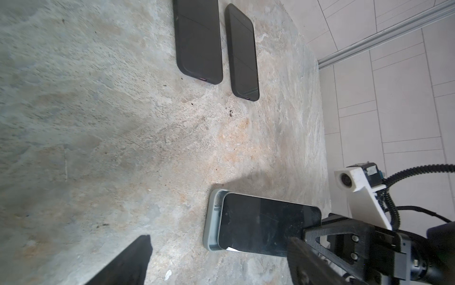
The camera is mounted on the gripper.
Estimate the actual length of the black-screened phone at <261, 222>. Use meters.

It's about 0.123m long.

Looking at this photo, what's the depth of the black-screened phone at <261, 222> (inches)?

Approximately 9.0in.

